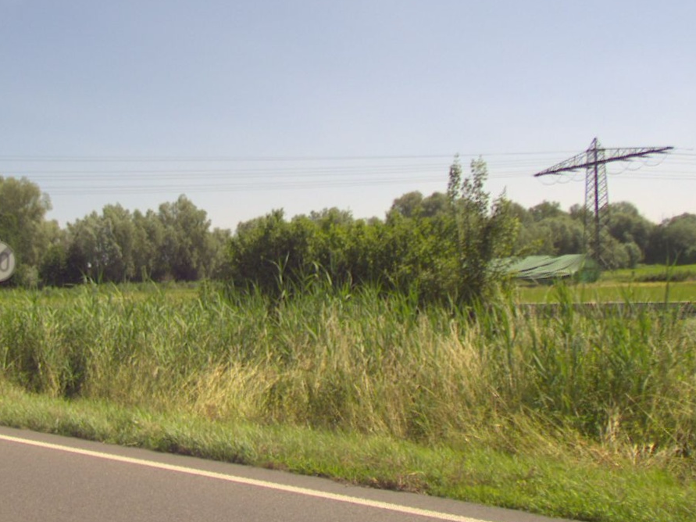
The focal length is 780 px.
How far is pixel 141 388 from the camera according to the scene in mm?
10684

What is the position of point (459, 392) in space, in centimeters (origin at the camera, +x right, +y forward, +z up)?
(114, 859, -135)

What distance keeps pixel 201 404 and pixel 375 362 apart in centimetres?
231

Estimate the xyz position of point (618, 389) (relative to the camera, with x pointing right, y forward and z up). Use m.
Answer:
(2.66, 8.63, -1.28)

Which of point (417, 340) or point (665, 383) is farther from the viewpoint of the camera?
point (417, 340)

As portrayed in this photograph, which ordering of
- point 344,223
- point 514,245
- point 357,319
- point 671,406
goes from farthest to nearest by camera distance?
point 344,223
point 514,245
point 357,319
point 671,406

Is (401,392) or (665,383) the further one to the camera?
(401,392)

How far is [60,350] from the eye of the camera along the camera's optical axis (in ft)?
44.6

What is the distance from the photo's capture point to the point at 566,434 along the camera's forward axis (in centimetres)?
779

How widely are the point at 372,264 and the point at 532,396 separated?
31.1 feet

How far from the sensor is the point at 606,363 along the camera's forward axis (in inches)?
345

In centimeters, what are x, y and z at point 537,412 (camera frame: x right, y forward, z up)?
(184, 832, -148)

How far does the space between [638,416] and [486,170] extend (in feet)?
32.2

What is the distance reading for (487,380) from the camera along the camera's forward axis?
8.41m

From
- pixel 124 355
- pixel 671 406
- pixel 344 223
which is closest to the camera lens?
pixel 671 406

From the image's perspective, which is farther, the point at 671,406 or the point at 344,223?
the point at 344,223

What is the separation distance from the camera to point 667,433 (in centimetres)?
742

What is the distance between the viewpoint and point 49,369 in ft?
42.6

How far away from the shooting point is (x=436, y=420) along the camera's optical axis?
8408mm

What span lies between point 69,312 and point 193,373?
3.96 m

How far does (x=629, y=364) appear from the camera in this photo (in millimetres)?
8566

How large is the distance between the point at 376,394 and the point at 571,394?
1962 millimetres

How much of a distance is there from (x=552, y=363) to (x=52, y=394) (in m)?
8.28
